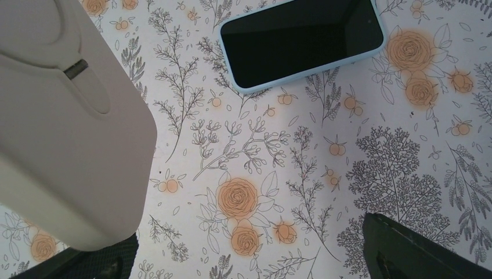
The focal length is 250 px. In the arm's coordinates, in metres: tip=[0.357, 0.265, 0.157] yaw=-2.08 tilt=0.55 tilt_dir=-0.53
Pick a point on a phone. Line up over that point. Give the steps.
Phone: pixel (301, 37)
Where the gripper would land: (252, 193)
Offset right in the picture ≈ 0.048 m
Offset up in the picture ≈ 0.148 m
Picture right, in the arm's axes = (cos(yaw), sin(yaw)) = (cos(-2.08), sin(-2.08)) = (-0.487, -0.873)
Picture up, in the arm's axes = (-sin(yaw), cos(yaw)) = (0.873, -0.487)
Move = offset right · picture right + offset up · picture up = 0.048 · (-0.487, -0.873) + 0.148 · (0.873, -0.487) = (0.106, -0.114) m
Target = tip + move = (0.357, 0.265) + (0.106, -0.114) = (0.463, 0.151) m
Length of the move = √(0.106² + (-0.114)²) = 0.156 m
Lined up before moving (within 0.02 m)? 0.156 ≥ 0.02, so no
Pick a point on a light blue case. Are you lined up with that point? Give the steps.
Light blue case: pixel (364, 55)
Where the gripper would land: (252, 193)
Offset right in the picture ≈ 0.107 m
Offset up in the picture ≈ 0.130 m
Picture right, in the arm's axes = (cos(yaw), sin(yaw)) = (cos(-2.08), sin(-2.08)) = (-0.487, -0.873)
Picture up, in the arm's axes = (-sin(yaw), cos(yaw)) = (0.873, -0.487)
Move = offset right · picture right + offset up · picture up = 0.107 · (-0.487, -0.873) + 0.130 · (0.873, -0.487) = (0.061, -0.157) m
Target = tip + move = (0.357, 0.265) + (0.061, -0.157) = (0.418, 0.108) m
Length of the move = √(0.061² + (-0.157)²) = 0.168 m
Lined up (within 0.02 m)? 0.168 ≥ 0.02, so no
